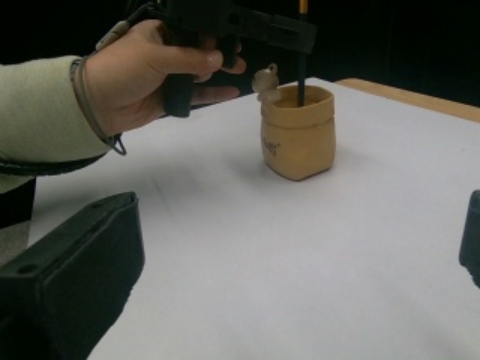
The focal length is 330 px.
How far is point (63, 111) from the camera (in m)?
0.263
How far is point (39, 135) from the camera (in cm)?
27.0
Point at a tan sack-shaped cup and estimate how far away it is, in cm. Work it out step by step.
Pixel: (296, 126)
Endpoints: (261, 132), (333, 132)
Apparent span = 333 - 261 = 72 px
Actual span ≈ 7.1 cm
Depth = focal length × actual span / apparent span = 330 × 7.1 / 72 = 32.5 cm
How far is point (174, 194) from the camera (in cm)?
33.4
